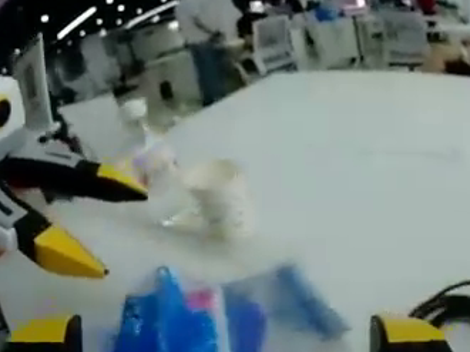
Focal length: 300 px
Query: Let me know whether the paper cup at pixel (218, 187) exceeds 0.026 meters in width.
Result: yep
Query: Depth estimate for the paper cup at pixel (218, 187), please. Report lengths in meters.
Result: about 0.323 meters
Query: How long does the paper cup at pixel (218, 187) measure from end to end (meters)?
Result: about 0.102 meters
